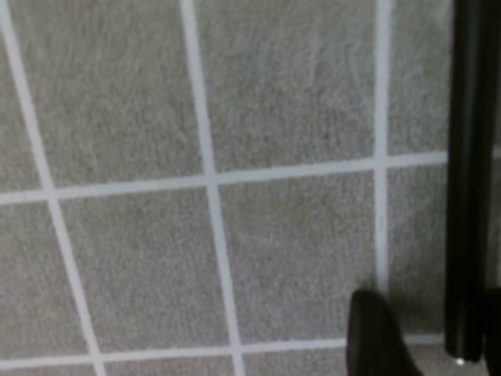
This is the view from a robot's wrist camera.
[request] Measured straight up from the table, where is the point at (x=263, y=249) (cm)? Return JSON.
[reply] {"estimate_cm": 0}
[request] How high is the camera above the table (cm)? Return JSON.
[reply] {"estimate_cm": 11}
